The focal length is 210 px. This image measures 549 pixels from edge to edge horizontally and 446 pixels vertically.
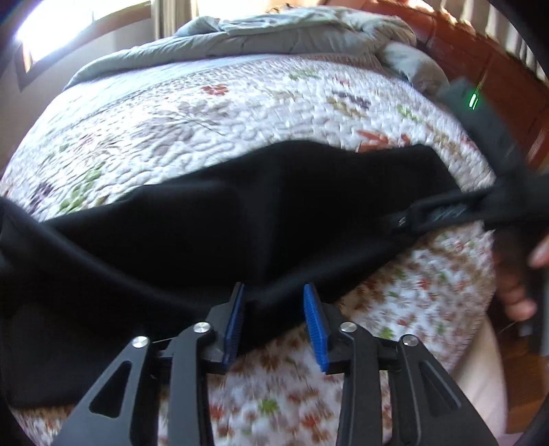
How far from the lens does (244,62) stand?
1.576 feet

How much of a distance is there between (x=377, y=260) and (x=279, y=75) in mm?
463

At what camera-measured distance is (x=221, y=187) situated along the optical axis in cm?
14.0

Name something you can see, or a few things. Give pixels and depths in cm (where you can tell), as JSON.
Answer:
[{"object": "grey duvet", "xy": [292, 31]}, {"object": "wooden headboard", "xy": [480, 58]}, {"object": "flowered quilt", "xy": [213, 113], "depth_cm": 26.4}, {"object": "bright window", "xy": [69, 24]}]

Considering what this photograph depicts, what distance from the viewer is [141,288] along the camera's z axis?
0.109 metres

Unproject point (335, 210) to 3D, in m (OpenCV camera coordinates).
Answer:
(0.045, -0.016, 0.153)

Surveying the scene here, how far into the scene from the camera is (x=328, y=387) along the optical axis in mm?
109

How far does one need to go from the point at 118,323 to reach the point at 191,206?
97mm

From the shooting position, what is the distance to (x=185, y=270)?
126 mm

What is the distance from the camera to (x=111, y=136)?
24.7 cm

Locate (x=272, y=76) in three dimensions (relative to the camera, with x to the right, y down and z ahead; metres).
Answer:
(-0.004, -0.359, 0.388)

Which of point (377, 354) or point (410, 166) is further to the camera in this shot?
point (410, 166)

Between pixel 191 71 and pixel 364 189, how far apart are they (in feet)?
2.086

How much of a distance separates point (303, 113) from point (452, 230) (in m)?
0.254

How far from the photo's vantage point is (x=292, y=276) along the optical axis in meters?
0.132

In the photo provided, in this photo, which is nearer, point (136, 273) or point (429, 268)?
point (136, 273)

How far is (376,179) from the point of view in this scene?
168 millimetres
